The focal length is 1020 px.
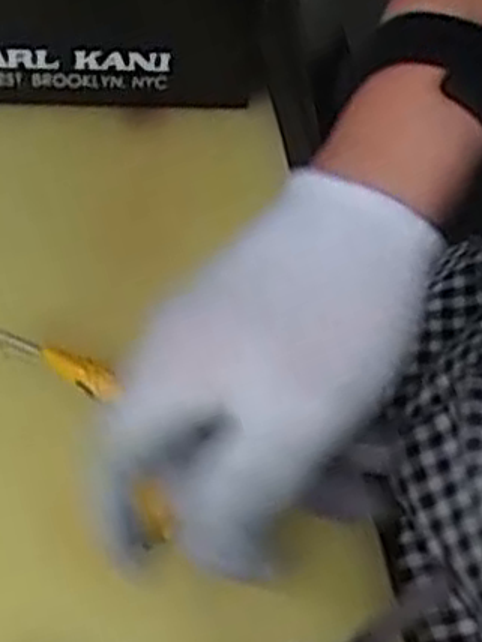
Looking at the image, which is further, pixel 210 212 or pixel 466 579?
pixel 210 212

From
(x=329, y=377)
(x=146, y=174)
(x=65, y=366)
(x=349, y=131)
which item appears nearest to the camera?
(x=329, y=377)

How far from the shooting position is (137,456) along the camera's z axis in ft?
1.063

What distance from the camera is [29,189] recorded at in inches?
25.20

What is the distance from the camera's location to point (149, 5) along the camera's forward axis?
55.4 cm

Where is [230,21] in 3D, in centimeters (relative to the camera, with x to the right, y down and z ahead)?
(-0.6, -17.2, 57.7)

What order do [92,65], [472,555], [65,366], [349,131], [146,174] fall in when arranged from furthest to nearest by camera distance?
[146,174]
[92,65]
[65,366]
[472,555]
[349,131]

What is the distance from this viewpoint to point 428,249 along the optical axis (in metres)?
0.306

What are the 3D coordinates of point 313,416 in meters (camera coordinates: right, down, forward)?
(0.020, 0.027, 0.298)

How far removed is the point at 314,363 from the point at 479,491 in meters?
0.092

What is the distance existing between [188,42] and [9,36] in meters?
0.103

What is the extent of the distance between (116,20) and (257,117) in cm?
12.0

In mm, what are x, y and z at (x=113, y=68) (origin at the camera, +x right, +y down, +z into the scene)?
(-75, -149, 586)

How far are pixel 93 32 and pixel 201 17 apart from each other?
0.062m

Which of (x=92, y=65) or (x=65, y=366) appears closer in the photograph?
(x=65, y=366)

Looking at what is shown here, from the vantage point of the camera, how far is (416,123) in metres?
0.322

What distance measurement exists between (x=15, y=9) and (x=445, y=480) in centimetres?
33.7

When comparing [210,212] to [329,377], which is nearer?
[329,377]

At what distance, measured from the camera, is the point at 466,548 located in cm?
38.4

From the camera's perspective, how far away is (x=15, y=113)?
1.971 feet

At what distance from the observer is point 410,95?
327 millimetres

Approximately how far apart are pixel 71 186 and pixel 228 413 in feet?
1.204

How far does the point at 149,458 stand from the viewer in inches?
12.76
